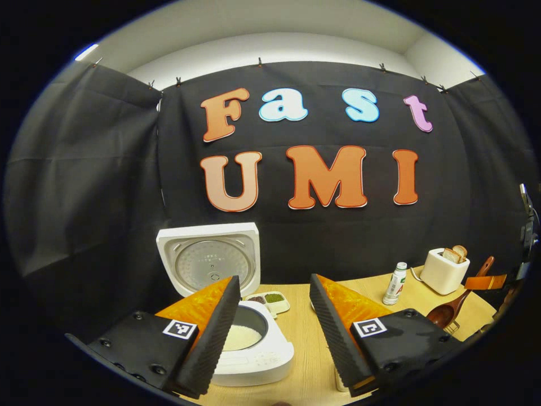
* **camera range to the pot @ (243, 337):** 14.8 inches
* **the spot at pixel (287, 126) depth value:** 30.6 inches
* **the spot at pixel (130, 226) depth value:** 26.1 inches
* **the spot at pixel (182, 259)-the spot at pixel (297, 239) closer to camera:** The spot at pixel (182, 259)
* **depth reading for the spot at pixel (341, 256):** 30.3 inches
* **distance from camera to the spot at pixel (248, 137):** 32.3 inches
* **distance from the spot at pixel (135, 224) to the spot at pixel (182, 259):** 21.9 inches
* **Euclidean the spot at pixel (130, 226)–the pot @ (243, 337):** 28.5 inches
